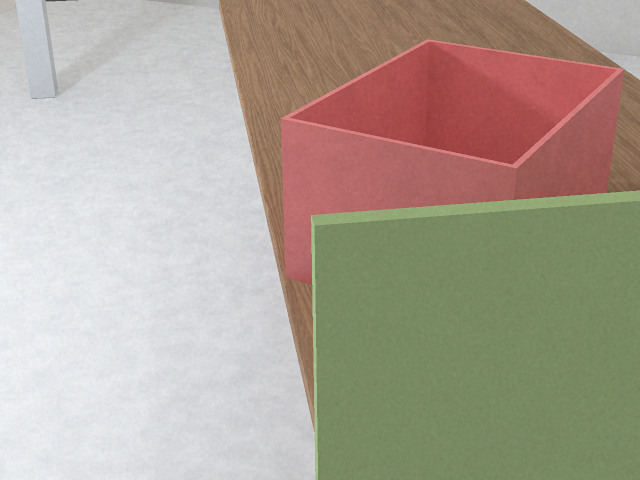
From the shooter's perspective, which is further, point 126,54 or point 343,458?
point 126,54

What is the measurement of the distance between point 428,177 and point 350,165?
0.333ft

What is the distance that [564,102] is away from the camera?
1359 millimetres

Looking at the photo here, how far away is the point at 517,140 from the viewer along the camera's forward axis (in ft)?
4.67

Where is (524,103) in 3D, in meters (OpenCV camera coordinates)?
(0.300, -0.201, 1.392)

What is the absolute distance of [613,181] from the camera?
4.935 ft

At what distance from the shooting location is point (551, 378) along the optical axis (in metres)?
0.90

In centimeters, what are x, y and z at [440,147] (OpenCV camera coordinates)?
(19.0, -14.6, 149.8)

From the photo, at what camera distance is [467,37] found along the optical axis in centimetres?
225.1

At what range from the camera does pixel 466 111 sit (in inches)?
57.02

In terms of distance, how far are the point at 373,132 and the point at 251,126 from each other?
1.459ft

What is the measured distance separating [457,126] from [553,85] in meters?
0.17

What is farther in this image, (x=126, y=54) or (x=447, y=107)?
(x=126, y=54)

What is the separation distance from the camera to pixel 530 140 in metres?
1.41

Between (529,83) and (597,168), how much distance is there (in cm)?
16.6

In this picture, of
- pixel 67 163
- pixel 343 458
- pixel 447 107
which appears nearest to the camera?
pixel 343 458

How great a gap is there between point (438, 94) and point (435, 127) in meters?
0.06

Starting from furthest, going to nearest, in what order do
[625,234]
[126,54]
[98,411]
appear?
[126,54]
[98,411]
[625,234]

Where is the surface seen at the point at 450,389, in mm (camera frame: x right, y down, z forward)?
(122, 139, 883)

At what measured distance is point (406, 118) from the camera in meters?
1.43

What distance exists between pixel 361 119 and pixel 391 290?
20.69 inches

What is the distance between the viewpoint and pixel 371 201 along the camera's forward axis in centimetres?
112.0

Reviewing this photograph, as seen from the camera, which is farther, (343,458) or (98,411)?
(98,411)
